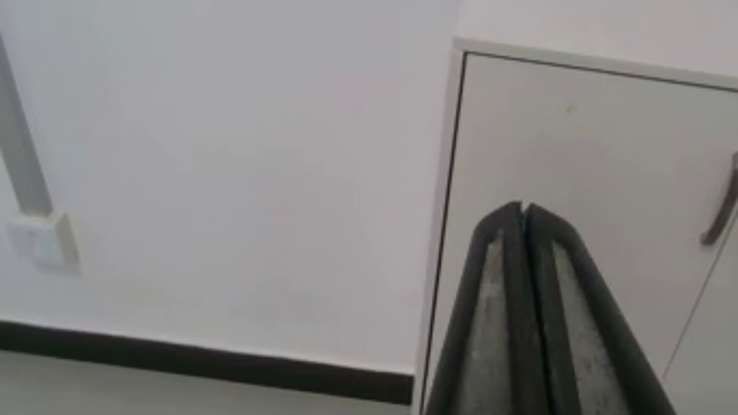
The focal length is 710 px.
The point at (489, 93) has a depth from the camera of 486 mm.
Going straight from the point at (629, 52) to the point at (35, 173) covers 764 mm.
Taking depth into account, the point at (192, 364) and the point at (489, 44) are 817 mm apart.
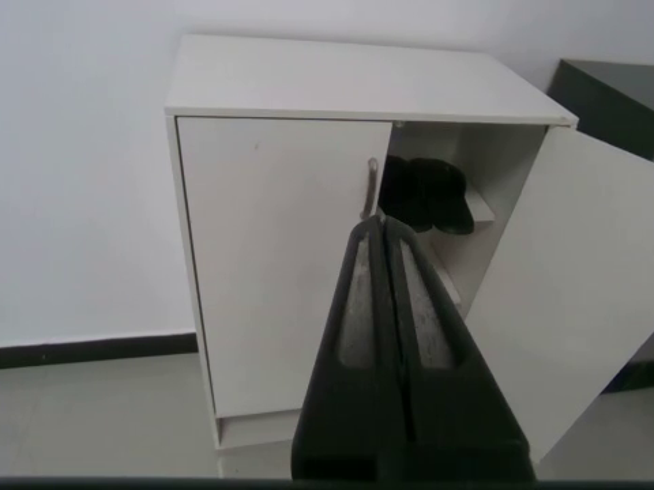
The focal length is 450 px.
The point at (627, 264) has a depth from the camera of 541 mm.
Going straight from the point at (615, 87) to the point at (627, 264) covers 291 mm.
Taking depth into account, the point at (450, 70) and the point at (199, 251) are 418 mm apart.
